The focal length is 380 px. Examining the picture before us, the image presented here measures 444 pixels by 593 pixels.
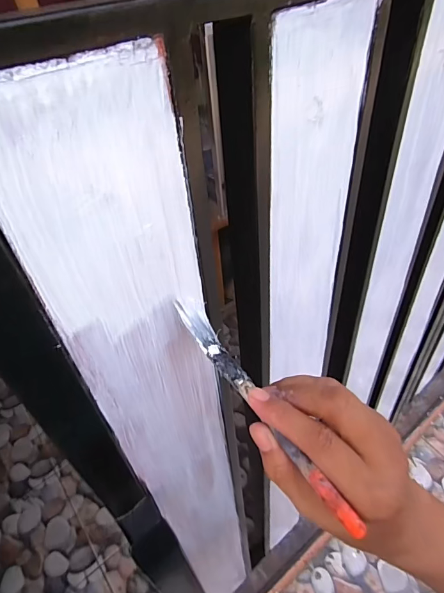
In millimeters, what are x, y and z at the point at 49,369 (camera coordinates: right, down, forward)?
(-99, 42, 220)

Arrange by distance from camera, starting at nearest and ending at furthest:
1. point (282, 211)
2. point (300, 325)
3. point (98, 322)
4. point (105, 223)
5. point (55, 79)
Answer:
1. point (55, 79)
2. point (105, 223)
3. point (98, 322)
4. point (282, 211)
5. point (300, 325)

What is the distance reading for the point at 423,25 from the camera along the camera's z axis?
292 millimetres

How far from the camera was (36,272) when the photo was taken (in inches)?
7.29

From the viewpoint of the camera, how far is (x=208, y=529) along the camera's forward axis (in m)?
0.52

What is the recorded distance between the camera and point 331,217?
33.9 centimetres

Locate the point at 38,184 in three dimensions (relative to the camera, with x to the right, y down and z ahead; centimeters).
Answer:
(-7.9, -4.9, 16.6)

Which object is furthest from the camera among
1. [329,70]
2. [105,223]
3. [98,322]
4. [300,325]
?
[300,325]

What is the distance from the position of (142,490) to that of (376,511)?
0.743ft

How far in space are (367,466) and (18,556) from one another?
5.118ft

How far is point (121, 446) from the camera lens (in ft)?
0.99

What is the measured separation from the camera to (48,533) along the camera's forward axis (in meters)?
1.34

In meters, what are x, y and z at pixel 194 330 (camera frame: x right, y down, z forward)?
(-0.019, 0.023, 0.264)

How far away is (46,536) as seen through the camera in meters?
1.34

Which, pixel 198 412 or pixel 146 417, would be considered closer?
pixel 146 417

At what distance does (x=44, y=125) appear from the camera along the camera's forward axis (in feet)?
0.51

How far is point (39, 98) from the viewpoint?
15.1 cm

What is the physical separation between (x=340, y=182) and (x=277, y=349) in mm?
174

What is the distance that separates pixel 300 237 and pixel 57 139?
210mm

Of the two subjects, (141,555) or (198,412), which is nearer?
(141,555)

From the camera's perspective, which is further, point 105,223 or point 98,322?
point 98,322

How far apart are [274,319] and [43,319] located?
0.22 metres

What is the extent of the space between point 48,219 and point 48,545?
153.9 centimetres
